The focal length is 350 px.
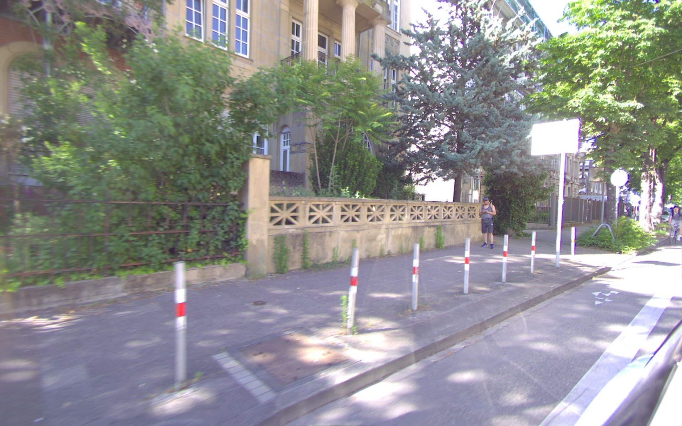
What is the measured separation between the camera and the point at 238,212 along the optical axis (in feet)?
19.5

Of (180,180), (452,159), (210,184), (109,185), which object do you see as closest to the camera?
(109,185)

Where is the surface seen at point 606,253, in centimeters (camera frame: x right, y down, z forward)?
(905, 144, 1183)

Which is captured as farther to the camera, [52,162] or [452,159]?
[452,159]

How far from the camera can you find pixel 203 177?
5.60 metres

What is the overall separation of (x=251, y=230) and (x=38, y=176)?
3.67m

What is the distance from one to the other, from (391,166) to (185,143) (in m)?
8.96

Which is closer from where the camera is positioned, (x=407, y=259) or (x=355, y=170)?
(x=407, y=259)

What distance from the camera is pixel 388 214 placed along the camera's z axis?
1035 centimetres

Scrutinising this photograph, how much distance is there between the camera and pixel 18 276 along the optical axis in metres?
4.13

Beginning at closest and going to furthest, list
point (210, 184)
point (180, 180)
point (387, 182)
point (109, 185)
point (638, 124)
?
point (109, 185) → point (180, 180) → point (210, 184) → point (387, 182) → point (638, 124)

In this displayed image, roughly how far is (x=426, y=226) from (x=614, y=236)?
8.21m

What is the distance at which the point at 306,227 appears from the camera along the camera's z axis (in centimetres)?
700

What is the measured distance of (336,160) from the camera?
989 centimetres

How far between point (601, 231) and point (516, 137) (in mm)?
5943

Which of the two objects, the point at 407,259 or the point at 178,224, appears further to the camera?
the point at 407,259

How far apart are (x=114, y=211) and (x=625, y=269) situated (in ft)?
38.0

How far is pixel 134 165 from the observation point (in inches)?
193

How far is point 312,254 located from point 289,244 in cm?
60

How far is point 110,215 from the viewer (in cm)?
471

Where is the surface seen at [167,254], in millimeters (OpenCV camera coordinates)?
(-2566, 665, 5367)

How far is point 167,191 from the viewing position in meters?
5.43

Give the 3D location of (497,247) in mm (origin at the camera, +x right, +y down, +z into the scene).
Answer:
(5150, 1180, 11280)
